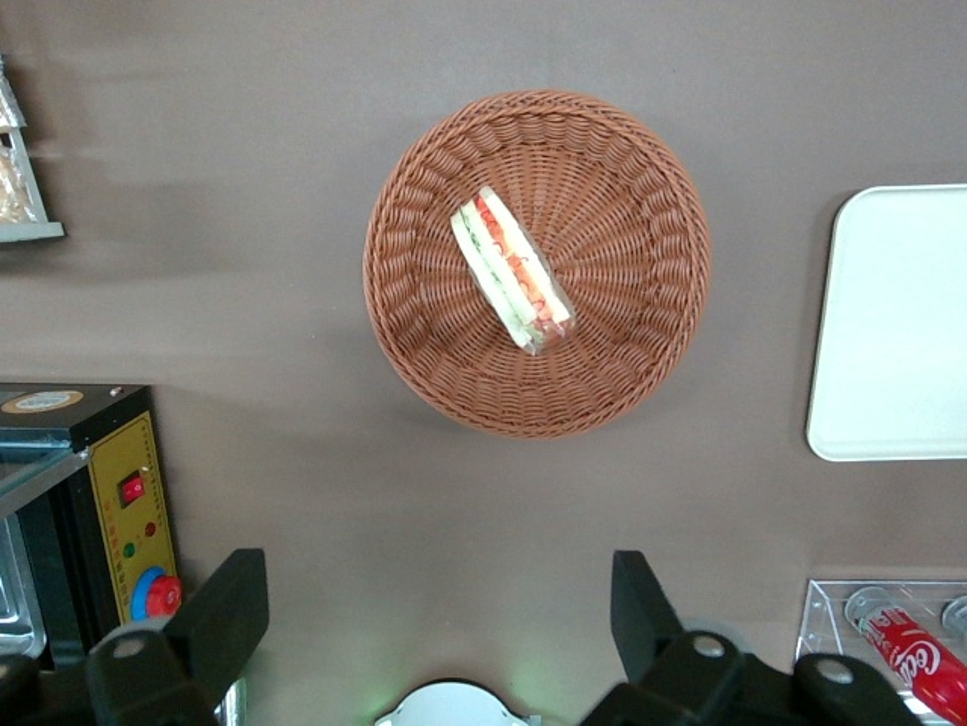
<question>Look at the cream rectangular tray at (899,324): is the sandwich to its left or its right in the photo?</question>
<answer>left</answer>
<question>Hey, can you tell me if the round reddish-brown wicker basket at (642,341) is narrower than 0.2 meters? (yes/no)</question>
<answer>no</answer>
<question>The cream rectangular tray at (899,324) needs to end up where the round reddish-brown wicker basket at (642,341) is; how far left/right, up/down and forward/back should it go by the camera's axes? (in meters) Roughly is fine.</question>
<answer>0.25 left, 0.02 down, 0.02 back</answer>
